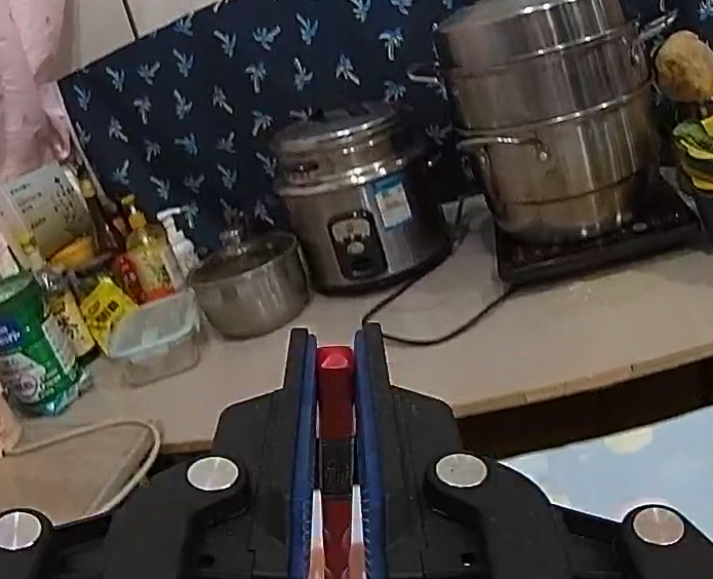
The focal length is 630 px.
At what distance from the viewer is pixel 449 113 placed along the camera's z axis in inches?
43.98

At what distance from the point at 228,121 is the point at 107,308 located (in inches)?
17.25

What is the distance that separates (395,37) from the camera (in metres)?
1.065

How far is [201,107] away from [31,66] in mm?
369

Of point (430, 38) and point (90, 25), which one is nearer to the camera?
point (430, 38)

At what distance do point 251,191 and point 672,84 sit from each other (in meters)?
0.840

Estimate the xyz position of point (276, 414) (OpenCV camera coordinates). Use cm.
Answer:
(-1.2, 2.0, 9.7)

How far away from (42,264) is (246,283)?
1.259 feet

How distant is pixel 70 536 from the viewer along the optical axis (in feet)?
0.230

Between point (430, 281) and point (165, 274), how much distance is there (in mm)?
499

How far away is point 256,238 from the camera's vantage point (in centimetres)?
101.2

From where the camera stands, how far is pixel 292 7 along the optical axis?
107.2 centimetres

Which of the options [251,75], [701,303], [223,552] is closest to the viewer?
[223,552]

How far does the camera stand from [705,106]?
2.635ft

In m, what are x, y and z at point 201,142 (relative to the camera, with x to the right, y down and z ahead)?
(-0.318, -0.297, 1.251)

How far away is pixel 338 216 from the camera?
931 mm

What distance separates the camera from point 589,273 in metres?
0.815

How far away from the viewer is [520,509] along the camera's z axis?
0.073 meters

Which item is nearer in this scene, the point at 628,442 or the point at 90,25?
the point at 628,442

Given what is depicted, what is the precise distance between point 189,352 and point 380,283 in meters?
0.308

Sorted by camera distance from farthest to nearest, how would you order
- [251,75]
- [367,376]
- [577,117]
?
[251,75] → [577,117] → [367,376]

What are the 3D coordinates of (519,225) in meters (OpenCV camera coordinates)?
(0.222, -0.084, 0.845)

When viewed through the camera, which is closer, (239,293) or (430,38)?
(239,293)
